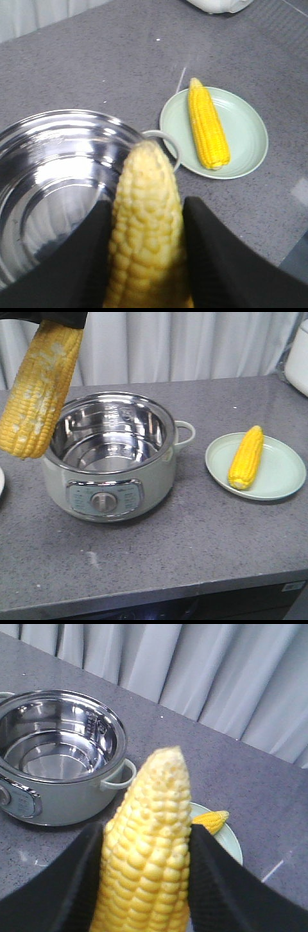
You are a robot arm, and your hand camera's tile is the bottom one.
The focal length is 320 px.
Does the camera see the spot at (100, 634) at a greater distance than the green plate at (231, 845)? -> yes
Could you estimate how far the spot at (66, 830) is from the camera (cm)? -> 55.6cm
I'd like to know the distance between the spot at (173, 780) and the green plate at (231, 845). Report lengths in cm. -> 52.2cm
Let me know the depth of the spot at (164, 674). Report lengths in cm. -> 82.7cm
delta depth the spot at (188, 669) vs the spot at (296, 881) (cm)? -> 20.9cm
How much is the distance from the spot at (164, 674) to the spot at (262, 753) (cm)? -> 33.5cm
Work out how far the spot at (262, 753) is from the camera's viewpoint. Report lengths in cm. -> 85.6cm
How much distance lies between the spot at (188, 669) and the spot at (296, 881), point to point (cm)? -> 54.6cm
